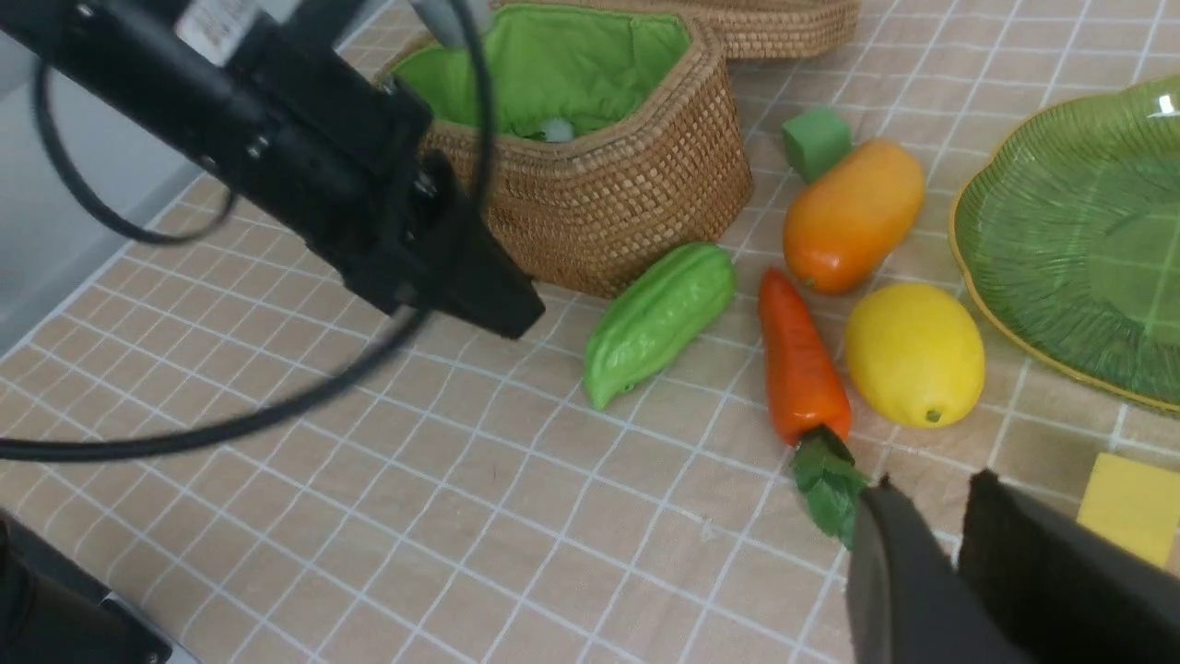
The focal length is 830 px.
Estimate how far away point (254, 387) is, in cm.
64.5
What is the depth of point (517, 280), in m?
0.35
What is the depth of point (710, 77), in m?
0.51
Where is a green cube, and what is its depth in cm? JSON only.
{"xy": [816, 141], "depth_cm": 56.2}
